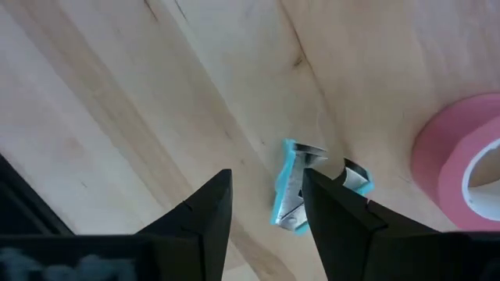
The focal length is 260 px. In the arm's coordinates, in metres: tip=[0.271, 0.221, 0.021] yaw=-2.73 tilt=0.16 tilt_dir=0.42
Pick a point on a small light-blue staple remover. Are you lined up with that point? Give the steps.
Small light-blue staple remover: pixel (291, 191)
Where the gripper would land: (277, 156)
Offset right in the picture ~ 0.009 m
Offset up in the picture ~ -0.018 m
Picture right, in the arm's axes = (cos(yaw), sin(yaw)) = (cos(-2.73), sin(-2.73)) = (-0.916, -0.400)
Picture up, in the arm's axes = (-sin(yaw), cos(yaw)) = (0.400, -0.916)
Move = offset right * picture right + offset up * picture up = 0.009 * (-0.916, -0.400) + (-0.018) * (0.400, -0.916) = (-0.015, 0.013) m
Target = tip + move = (0.271, 0.221) + (-0.015, 0.013) = (0.256, 0.234) m
Distance to move = sqrt((-0.015)**2 + 0.013**2) = 0.01985 m
Lined up (within 0.02 m)? 0.01985 < 0.02, so yes
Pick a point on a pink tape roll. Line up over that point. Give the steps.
Pink tape roll: pixel (461, 179)
Where the gripper would land: (277, 156)
Offset right in the picture ~ 0.076 m
Offset up in the picture ~ 0.005 m (as if seen from straight overhead; perspective puts the point's pixel below the landing spot)
Picture right, in the arm's axes = (cos(yaw), sin(yaw)) = (cos(-2.73), sin(-2.73)) = (-0.916, -0.400)
Picture up, in the arm's axes = (-sin(yaw), cos(yaw)) = (0.400, -0.916)
Move = offset right * picture right + offset up * picture up = 0.076 * (-0.916, -0.400) + 0.005 * (0.400, -0.916) = (-0.068, -0.035) m
Target = tip + move = (0.271, 0.221) + (-0.068, -0.035) = (0.203, 0.186) m
Distance to move = sqrt((-0.068)**2 + (-0.035)**2) = 0.076 m
Lined up before moving (within 0.02 m)? 0.076 >= 0.02, so no
